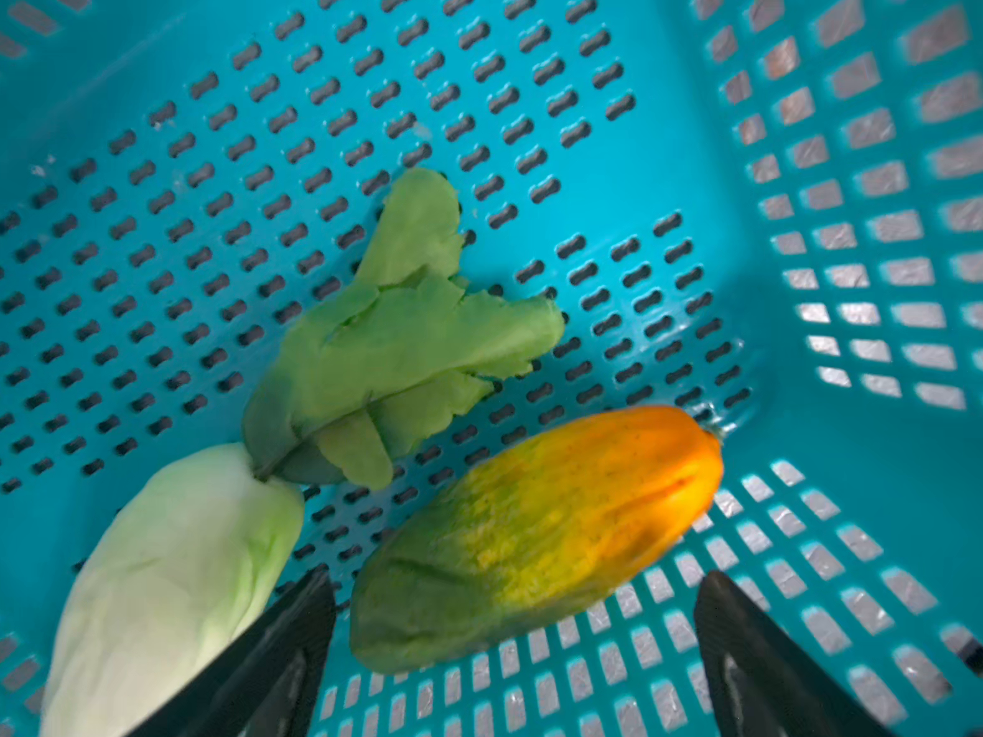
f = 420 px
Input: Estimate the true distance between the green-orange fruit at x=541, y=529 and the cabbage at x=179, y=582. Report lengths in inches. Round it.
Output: The real-world distance between the green-orange fruit at x=541, y=529 and the cabbage at x=179, y=582 is approximately 4 in.
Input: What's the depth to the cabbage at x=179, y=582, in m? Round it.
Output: The distance from the camera to the cabbage at x=179, y=582 is 0.12 m.
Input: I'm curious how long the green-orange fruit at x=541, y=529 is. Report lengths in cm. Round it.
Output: Measured along its longest side, the green-orange fruit at x=541, y=529 is about 13 cm.
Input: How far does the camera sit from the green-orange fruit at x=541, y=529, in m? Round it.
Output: The green-orange fruit at x=541, y=529 has a depth from the camera of 0.12 m.
